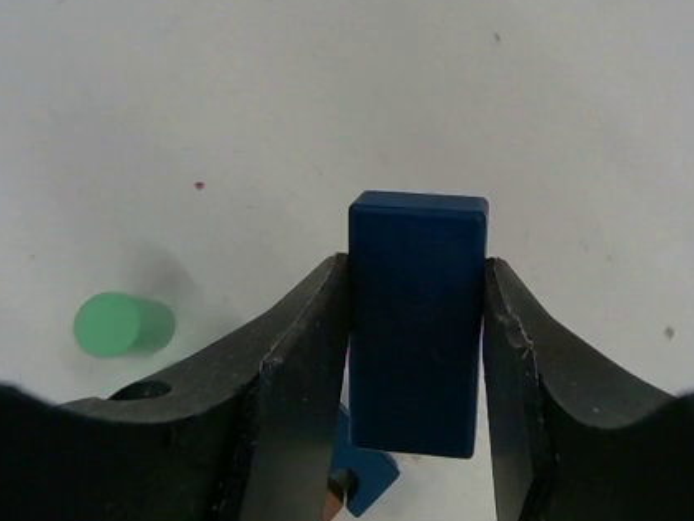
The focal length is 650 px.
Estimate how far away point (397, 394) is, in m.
0.15
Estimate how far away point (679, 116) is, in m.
0.42
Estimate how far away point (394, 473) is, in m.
0.32
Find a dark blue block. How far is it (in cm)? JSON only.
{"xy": [417, 245], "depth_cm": 13.8}
